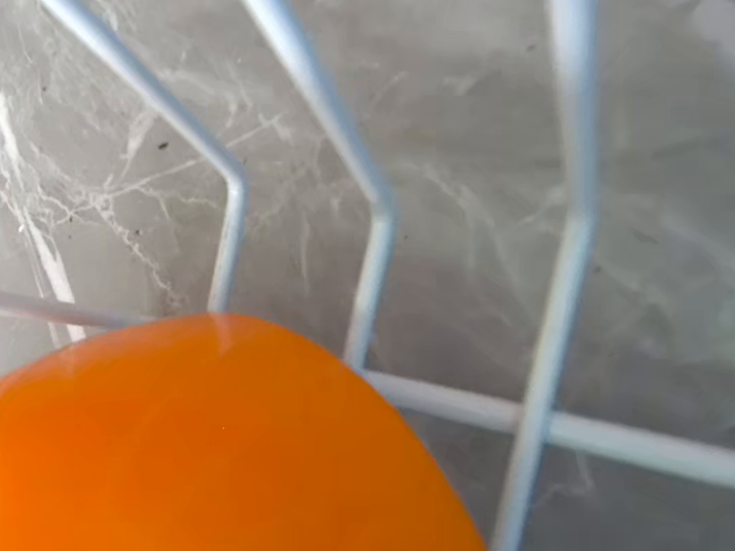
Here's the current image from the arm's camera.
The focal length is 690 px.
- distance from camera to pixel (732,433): 116 mm
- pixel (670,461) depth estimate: 118 mm
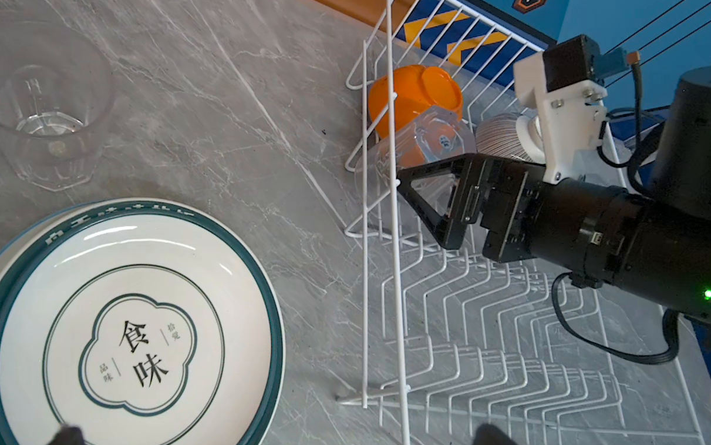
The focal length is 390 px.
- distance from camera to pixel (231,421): 262 mm
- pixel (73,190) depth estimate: 281 mm
